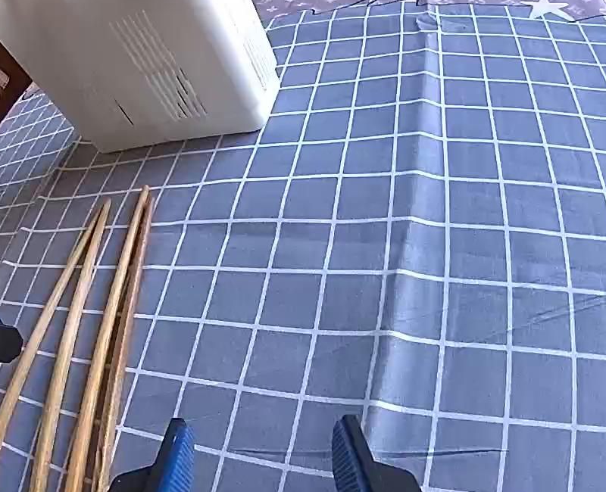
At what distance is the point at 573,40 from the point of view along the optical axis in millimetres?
253

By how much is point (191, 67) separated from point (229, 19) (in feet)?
0.108

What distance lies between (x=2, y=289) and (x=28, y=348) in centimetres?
6.9

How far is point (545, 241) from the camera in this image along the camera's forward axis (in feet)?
0.587

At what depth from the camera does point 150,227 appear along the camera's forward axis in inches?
9.55

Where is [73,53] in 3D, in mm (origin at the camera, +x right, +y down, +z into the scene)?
(-123, -113, 224)

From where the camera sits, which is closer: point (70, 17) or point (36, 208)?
point (70, 17)

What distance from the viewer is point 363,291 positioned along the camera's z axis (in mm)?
187

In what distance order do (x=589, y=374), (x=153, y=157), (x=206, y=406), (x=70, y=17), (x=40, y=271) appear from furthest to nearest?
1. (x=153, y=157)
2. (x=40, y=271)
3. (x=70, y=17)
4. (x=206, y=406)
5. (x=589, y=374)

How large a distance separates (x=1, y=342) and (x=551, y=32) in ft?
1.251

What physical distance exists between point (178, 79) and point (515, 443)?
231 millimetres

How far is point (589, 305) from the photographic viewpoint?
15.8cm

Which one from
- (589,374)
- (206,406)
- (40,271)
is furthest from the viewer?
(40,271)

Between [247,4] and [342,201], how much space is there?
12.4cm

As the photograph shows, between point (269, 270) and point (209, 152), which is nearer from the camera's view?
point (269, 270)

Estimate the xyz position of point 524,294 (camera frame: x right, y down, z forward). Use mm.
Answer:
(87, 16, 169)

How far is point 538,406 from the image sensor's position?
14.3 cm

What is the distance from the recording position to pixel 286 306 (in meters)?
0.194

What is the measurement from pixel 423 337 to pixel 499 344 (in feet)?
0.096

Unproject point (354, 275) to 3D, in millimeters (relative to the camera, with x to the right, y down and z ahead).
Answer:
(21, 12, 193)

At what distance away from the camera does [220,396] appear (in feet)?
0.582

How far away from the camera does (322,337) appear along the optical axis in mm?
181

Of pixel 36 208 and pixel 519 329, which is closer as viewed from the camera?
pixel 519 329
